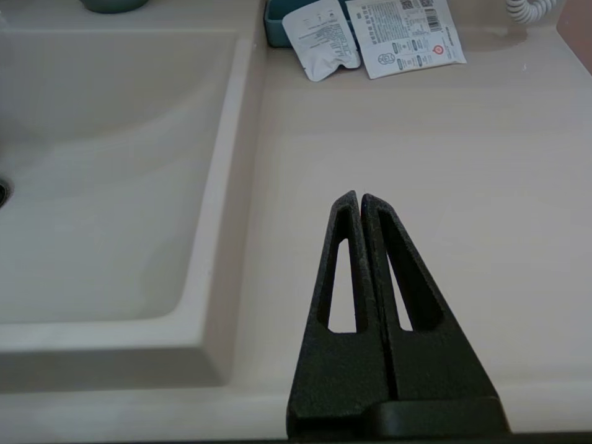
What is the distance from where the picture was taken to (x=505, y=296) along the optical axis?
266mm

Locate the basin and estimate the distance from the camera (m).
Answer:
(90,185), 0.435 m

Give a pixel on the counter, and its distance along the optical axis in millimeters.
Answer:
(462,185), 332 millimeters

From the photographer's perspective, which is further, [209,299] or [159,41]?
[159,41]

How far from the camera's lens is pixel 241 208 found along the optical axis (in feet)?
1.022

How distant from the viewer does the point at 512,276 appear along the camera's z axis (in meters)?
0.275

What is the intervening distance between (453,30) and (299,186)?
0.281 meters

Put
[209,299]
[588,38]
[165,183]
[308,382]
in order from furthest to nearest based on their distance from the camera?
[588,38] > [165,183] > [209,299] > [308,382]

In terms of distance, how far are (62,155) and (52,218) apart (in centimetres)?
9.4

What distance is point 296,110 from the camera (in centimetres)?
40.7

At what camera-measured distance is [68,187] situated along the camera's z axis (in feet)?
1.437

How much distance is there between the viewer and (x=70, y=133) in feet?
1.539

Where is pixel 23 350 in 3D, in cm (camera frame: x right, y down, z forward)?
(-14.1, 6.7, 21.7)

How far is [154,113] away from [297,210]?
0.228 metres

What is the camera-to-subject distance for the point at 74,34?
0.414m

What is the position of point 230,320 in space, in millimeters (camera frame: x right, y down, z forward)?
(-42, 64, 261)

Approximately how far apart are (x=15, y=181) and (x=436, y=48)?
48.7 centimetres

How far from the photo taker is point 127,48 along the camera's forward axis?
16.43 inches

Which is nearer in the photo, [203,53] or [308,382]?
[308,382]
